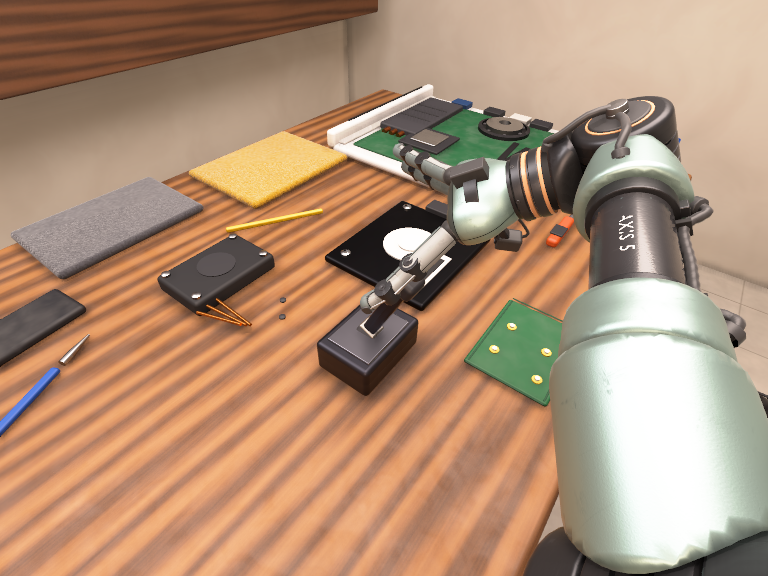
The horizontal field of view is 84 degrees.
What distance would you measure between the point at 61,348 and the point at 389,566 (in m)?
0.608

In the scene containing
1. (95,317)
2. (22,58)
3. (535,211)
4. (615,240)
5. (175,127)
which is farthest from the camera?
(175,127)

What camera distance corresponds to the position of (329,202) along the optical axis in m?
1.037

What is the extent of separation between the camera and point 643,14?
1734 millimetres

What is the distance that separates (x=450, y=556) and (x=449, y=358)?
28.5cm

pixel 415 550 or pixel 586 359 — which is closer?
pixel 586 359

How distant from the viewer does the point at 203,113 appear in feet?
6.799

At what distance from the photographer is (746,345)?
172.9 centimetres

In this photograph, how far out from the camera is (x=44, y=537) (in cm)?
48.9

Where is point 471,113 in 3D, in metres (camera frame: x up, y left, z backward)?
(0.573, -0.287, -1.396)

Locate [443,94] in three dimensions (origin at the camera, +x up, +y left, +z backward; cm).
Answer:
(111.2, -34.2, -244.4)

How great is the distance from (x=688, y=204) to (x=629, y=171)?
0.130ft

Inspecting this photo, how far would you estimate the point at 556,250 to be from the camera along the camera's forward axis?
919 millimetres

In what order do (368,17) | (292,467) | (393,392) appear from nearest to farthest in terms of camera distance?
1. (292,467)
2. (393,392)
3. (368,17)

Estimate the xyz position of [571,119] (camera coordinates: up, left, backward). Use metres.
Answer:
(0.835, -0.929, -2.109)

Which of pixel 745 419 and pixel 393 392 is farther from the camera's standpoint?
pixel 393 392

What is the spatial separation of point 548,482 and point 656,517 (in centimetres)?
46.6

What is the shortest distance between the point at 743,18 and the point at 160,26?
2093 mm

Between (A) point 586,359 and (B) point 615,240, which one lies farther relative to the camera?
(B) point 615,240

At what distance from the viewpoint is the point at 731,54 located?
1.643 m

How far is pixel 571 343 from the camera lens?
0.654 feet

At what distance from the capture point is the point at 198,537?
0.493 meters

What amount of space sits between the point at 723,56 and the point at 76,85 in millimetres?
2493
